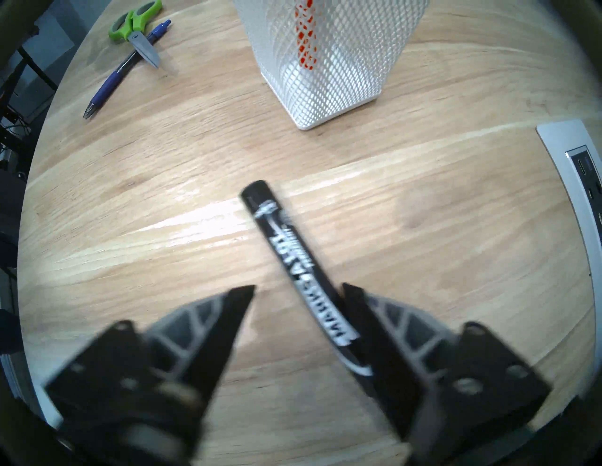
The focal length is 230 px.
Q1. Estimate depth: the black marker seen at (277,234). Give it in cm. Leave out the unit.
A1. 12.3

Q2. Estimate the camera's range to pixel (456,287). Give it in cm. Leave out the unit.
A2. 12.6

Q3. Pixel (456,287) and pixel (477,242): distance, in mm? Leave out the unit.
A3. 32

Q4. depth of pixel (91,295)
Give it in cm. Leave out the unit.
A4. 13.7

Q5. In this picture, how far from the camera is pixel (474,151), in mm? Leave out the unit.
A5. 146

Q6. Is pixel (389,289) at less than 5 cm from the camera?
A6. no

